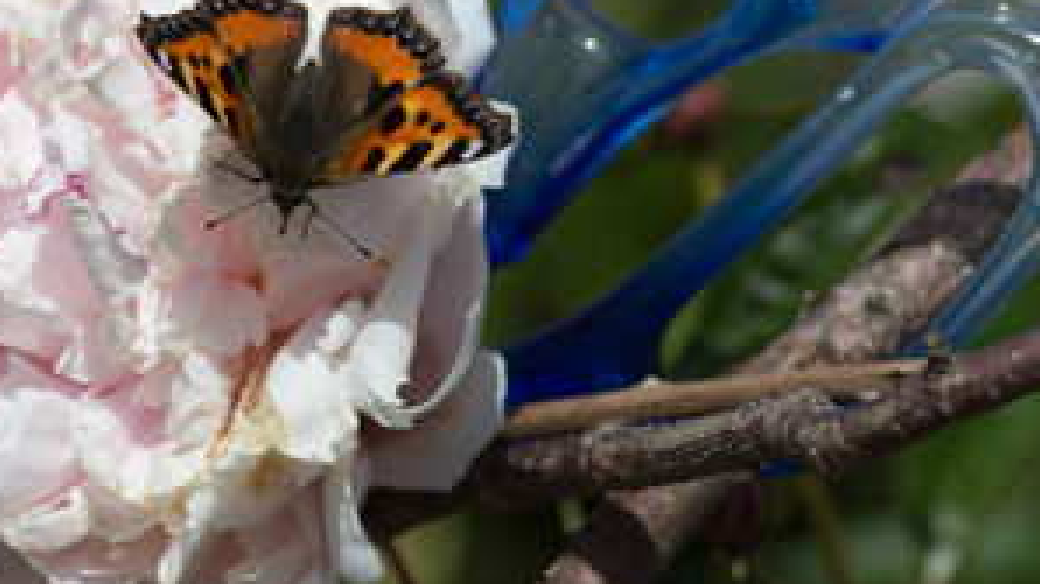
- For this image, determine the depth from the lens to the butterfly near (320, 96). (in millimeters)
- 330 mm
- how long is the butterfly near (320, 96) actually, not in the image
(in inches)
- 1.9 in
